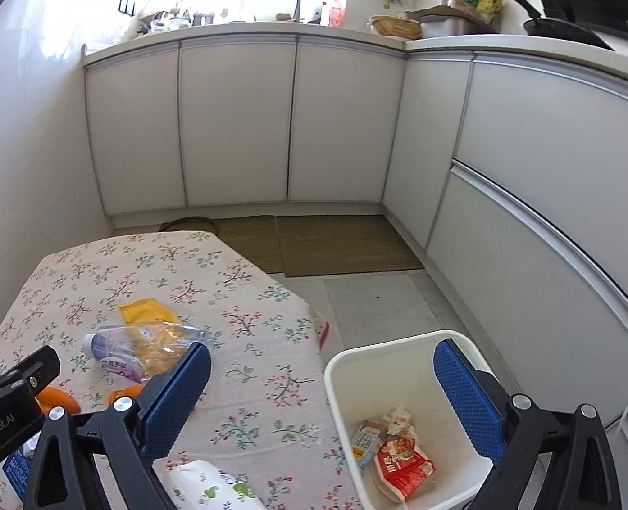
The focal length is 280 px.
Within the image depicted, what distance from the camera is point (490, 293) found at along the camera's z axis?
566 mm

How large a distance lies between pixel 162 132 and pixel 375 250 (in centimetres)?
90.4

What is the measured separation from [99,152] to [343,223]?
42.05 inches

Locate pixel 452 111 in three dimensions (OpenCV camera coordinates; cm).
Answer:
(38.6, -41.1, 63.8)

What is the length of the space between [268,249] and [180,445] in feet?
2.593

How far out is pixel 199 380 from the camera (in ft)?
0.300

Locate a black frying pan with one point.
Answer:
(558, 26)

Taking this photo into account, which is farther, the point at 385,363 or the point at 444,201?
the point at 444,201

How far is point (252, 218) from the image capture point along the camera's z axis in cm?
112.6

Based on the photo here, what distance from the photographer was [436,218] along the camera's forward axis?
78.7cm

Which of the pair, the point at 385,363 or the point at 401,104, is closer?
the point at 385,363

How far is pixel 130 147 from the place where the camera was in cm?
82.5

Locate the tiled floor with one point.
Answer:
[373, 298]

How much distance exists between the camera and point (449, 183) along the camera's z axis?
704mm

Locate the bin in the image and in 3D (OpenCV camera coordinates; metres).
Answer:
(399, 420), at (0.162, 0.315, 0.444)

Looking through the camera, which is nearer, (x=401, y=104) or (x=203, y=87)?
(x=203, y=87)

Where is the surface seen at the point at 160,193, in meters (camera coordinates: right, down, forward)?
(-0.607, -0.249, 0.963)

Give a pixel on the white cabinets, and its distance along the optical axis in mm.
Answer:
[237,123], 879 mm

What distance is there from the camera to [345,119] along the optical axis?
0.938 metres

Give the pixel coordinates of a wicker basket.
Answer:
(393,25)

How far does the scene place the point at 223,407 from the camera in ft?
0.841

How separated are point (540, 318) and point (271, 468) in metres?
0.540

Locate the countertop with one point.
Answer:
(521, 40)
